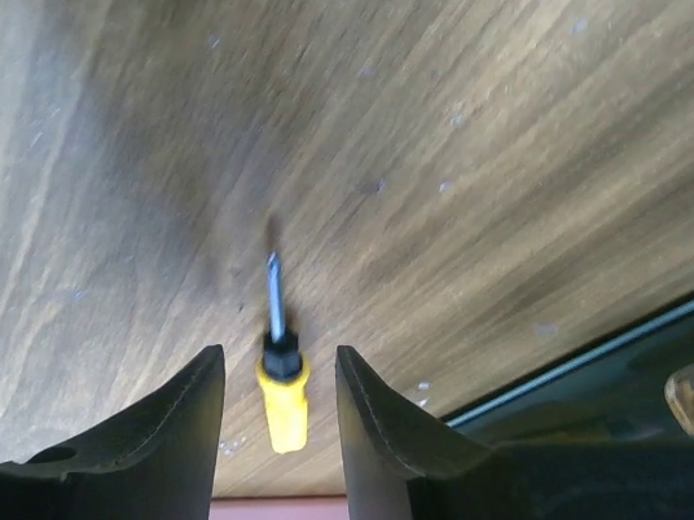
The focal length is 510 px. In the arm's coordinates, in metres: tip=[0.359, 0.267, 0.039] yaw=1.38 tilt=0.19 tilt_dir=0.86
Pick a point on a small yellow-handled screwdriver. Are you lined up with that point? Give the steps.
Small yellow-handled screwdriver: at (285, 409)
Going straight down, the gripper lands at: (269, 298)
Offset right in the image ≈ 0.001 m
Offset up in the image ≈ -0.053 m
Image right, in the arm's axes = (cos(yaw), sin(yaw)) = (cos(1.38), sin(1.38)) = (0.190, 0.982)
Image up, in the arm's axes = (-sin(yaw), cos(yaw)) = (-0.982, 0.190)
Move = offset right × image right + offset up × image up = 0.001 × (0.190, 0.982) + (-0.053) × (-0.982, 0.190) = (0.052, -0.009) m
Goal = tip + move = (0.359, 0.267) + (0.052, -0.009) = (0.411, 0.258) m
Distance to move = √(0.052² + (-0.009)²) = 0.053 m
Lined up (within 0.02 m)? 0.053 ≥ 0.02, so no
